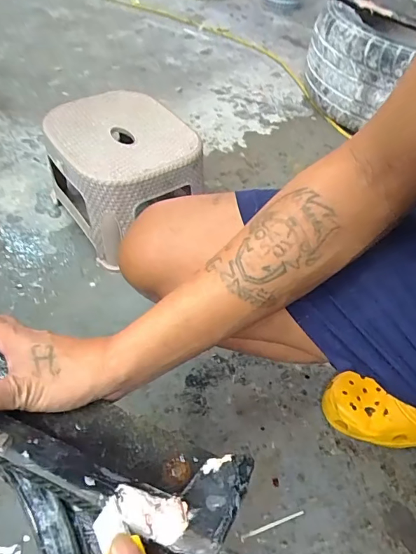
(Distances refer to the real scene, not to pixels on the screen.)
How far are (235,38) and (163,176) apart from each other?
117.4 cm

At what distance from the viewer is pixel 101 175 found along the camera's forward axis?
63.6 cm

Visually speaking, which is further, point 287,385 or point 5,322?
point 287,385

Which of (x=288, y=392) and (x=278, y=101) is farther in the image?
(x=278, y=101)

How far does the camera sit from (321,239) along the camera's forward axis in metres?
0.309

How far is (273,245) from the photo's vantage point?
310 mm

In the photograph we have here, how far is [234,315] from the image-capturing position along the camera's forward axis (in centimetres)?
32.2

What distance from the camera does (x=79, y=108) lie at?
2.385 feet

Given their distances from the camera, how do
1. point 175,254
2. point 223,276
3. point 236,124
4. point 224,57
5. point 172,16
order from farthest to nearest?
point 172,16, point 224,57, point 236,124, point 175,254, point 223,276

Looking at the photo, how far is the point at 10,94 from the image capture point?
3.656 feet

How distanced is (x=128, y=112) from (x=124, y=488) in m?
0.637

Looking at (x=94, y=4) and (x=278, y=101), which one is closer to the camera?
(x=278, y=101)

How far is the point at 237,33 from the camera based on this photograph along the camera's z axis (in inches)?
63.41

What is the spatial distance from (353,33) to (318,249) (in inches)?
38.19

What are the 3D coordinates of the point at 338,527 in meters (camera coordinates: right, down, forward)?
(0.159, 0.305, 0.519)

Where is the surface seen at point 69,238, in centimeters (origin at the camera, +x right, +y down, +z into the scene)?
(-25.7, -7.1, 79.1)

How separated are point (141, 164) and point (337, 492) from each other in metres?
0.540

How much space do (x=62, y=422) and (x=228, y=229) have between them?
207 millimetres

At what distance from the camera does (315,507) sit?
0.532 metres

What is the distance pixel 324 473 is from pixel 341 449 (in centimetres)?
4.2

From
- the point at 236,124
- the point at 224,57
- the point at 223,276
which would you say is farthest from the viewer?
the point at 224,57

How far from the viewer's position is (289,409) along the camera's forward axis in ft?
2.022

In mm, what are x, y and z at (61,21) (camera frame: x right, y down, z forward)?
(-460, -807, 1344)
